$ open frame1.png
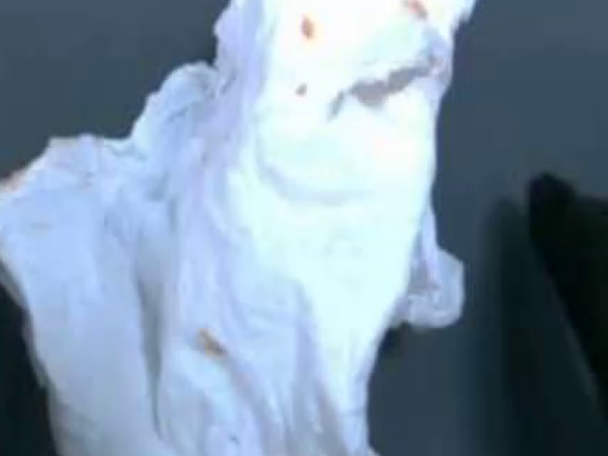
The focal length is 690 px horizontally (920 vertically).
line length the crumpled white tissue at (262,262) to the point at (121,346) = 1.9 cm
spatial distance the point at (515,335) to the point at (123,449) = 7.5 cm
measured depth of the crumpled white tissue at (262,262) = 8.1 cm
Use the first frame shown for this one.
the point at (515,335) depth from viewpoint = 12.6 cm
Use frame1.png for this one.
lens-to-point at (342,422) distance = 8.0 cm
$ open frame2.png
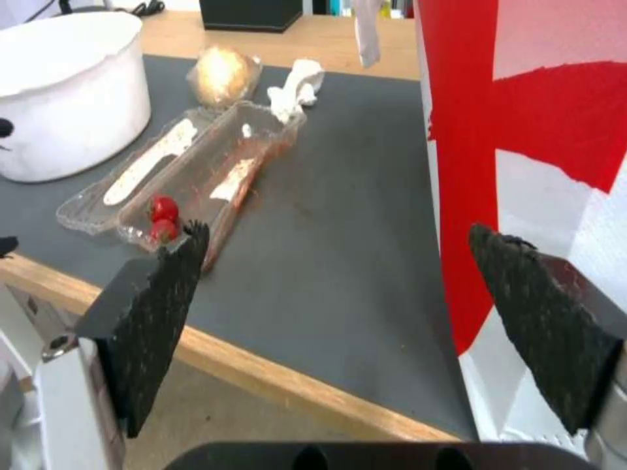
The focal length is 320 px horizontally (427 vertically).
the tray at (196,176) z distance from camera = 34.5 cm
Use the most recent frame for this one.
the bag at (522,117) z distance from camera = 12.3 cm
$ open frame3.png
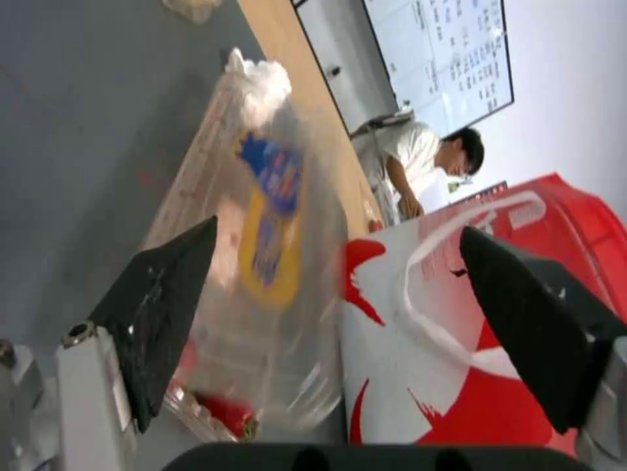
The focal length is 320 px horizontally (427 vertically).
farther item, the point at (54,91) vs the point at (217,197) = the point at (217,197)
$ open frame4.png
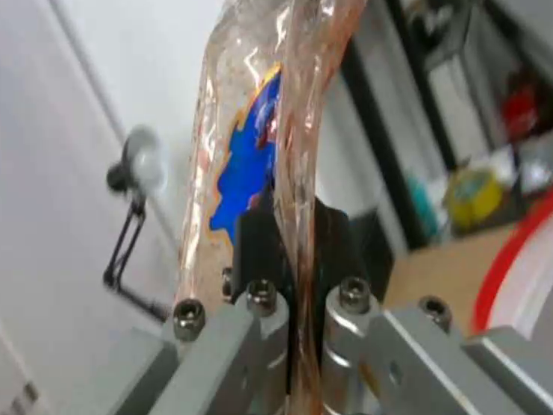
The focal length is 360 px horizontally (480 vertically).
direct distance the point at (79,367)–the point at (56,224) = 32.9 cm
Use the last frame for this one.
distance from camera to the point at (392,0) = 122.9 cm
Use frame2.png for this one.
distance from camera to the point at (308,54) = 59.1 cm
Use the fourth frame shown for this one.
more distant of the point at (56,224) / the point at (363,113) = the point at (56,224)
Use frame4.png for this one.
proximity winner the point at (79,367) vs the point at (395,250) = the point at (395,250)
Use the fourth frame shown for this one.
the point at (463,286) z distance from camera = 60.7 cm
